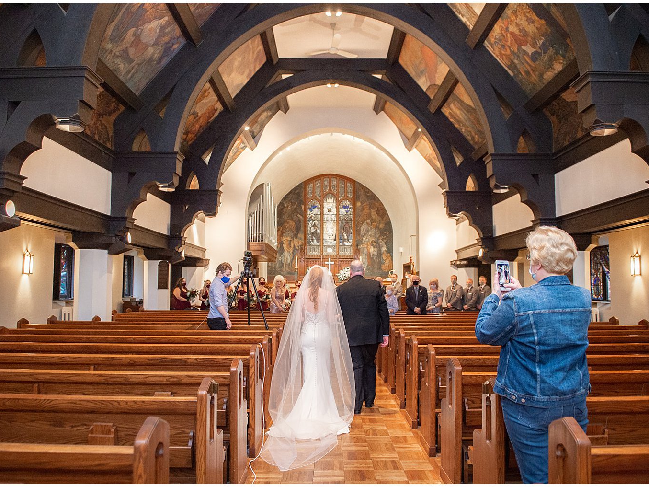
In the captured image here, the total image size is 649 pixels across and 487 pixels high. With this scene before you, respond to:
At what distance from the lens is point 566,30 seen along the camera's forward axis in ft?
24.3

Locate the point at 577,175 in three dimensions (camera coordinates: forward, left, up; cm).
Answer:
(884, -427, 114)

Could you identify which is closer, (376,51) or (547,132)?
(547,132)

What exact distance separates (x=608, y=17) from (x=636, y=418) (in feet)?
15.8

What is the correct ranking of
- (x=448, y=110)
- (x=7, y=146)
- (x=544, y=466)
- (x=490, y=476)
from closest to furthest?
(x=544, y=466) < (x=490, y=476) < (x=7, y=146) < (x=448, y=110)

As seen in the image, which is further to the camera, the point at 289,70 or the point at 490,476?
the point at 289,70

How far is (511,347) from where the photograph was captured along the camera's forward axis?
7.92 ft

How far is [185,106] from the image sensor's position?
356 inches

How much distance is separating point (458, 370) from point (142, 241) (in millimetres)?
8402

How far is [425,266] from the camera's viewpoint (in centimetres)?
1764

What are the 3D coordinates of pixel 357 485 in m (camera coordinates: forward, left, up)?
(3.43, -0.22, -1.57)

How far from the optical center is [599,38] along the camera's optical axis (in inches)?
228

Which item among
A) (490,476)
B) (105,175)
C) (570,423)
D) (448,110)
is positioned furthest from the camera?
(448,110)

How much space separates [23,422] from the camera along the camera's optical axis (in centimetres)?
279

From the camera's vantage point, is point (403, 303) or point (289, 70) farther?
point (403, 303)

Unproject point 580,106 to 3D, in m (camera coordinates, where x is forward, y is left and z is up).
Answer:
(6.05, -2.95, 1.58)

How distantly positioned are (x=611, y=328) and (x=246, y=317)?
588 centimetres

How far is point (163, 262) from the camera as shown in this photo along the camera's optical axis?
13.2 m

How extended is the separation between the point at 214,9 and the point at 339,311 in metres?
6.48

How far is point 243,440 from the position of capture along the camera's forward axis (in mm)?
4106

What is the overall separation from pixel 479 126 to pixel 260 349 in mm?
8492

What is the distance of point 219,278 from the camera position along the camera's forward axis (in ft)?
21.1

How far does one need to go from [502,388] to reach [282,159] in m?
19.0
